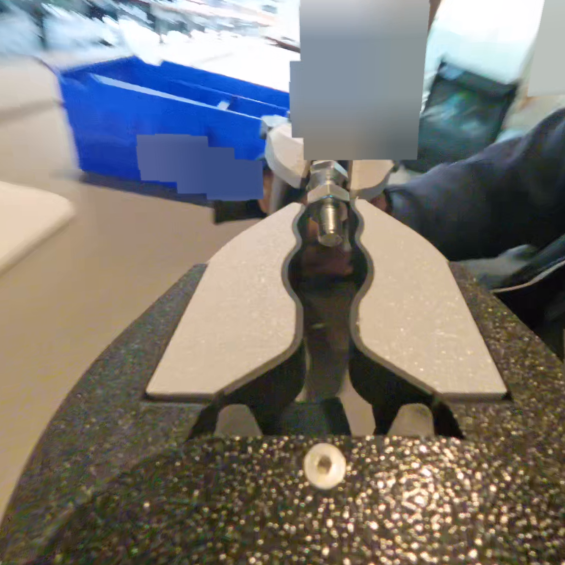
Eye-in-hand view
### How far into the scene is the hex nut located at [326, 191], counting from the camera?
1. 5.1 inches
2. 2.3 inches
1

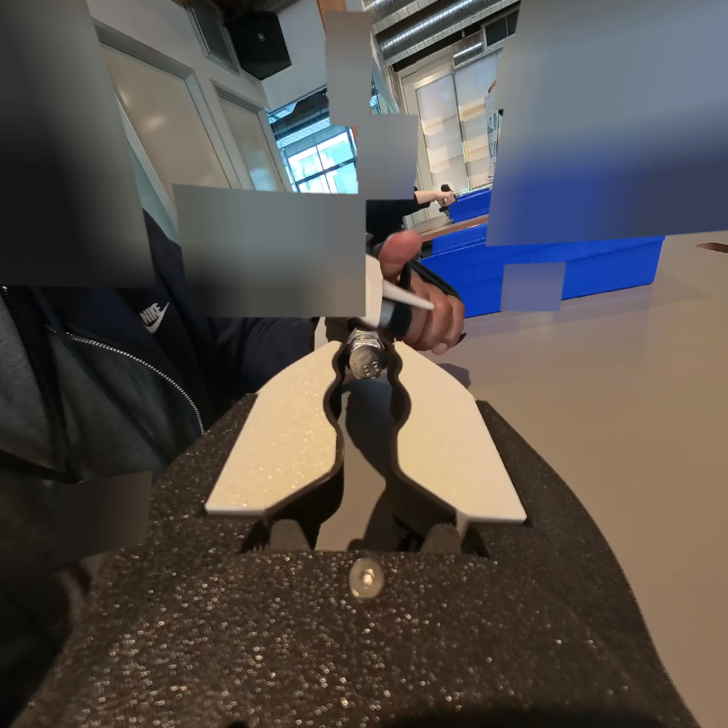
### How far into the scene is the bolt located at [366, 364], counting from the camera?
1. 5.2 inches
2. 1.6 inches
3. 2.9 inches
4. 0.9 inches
1

